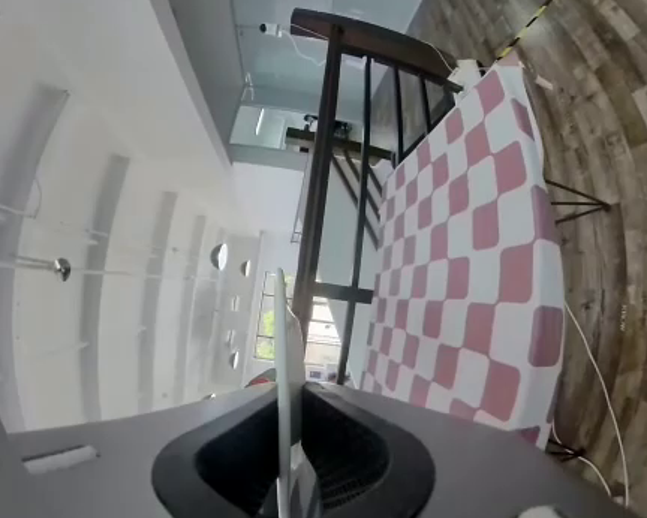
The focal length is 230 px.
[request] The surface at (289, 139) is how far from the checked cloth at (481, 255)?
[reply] 2.55 m
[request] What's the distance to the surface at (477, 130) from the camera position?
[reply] 0.40 m
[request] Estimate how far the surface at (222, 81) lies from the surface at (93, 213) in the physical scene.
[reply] 2.54 m
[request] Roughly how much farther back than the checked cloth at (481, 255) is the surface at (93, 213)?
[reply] 1.75 m
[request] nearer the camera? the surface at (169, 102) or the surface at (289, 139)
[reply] The surface at (169, 102)
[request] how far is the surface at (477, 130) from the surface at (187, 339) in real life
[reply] 5.86 m
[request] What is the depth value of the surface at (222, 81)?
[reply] 2.57 m
